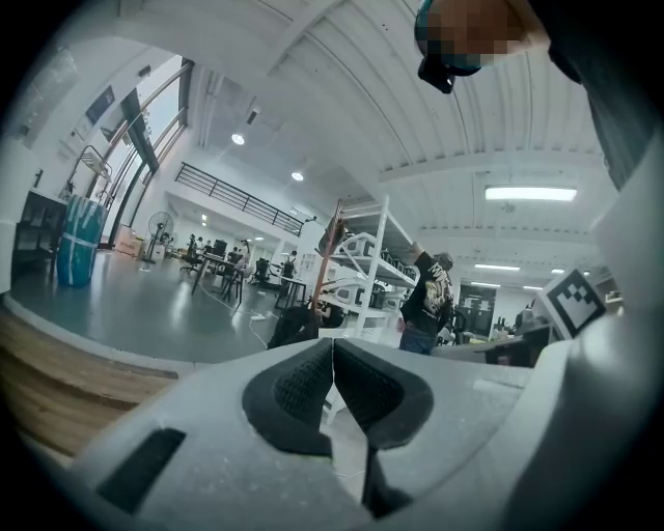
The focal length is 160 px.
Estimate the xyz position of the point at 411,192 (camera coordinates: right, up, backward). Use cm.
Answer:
(135.2, 119.0, -239.8)

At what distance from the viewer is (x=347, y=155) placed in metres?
1.95

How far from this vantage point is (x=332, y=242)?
98.3 centimetres

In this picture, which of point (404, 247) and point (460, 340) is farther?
point (404, 247)

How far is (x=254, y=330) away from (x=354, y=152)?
9.185 ft

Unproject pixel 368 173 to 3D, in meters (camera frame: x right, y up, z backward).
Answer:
(0.539, 1.313, -2.127)

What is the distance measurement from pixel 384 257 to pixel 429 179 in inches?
62.01

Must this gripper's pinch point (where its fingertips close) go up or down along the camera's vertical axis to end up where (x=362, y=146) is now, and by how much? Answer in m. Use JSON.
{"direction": "up", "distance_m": 1.556}

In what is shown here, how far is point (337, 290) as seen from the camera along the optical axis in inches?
55.11

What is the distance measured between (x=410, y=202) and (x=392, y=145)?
132.3cm

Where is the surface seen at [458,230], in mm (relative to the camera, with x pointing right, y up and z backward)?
(2828, 693, -2945)

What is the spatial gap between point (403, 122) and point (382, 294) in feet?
6.27

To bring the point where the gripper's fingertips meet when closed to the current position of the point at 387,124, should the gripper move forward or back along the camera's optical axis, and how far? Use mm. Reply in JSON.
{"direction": "forward", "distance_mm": 1256}

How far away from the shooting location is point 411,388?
4.9 cm

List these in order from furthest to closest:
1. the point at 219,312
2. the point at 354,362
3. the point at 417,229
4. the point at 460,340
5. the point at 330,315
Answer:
1. the point at 417,229
2. the point at 330,315
3. the point at 219,312
4. the point at 460,340
5. the point at 354,362

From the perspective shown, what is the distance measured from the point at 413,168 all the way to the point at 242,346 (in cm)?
298.9

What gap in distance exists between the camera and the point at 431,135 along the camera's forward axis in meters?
1.30

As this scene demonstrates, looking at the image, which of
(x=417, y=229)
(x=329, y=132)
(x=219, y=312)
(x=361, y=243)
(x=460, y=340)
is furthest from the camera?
(x=417, y=229)

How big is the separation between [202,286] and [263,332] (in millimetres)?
2233

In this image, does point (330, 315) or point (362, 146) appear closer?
point (362, 146)

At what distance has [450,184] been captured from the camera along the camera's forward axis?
188.8 centimetres

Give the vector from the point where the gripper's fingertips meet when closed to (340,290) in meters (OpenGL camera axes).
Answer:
(0.064, -0.212, -1.269)

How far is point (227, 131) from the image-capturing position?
3548 mm

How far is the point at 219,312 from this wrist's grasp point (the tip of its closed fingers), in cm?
271.8

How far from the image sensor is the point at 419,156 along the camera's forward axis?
1637mm

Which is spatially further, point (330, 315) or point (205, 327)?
point (330, 315)

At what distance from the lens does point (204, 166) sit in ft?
13.44
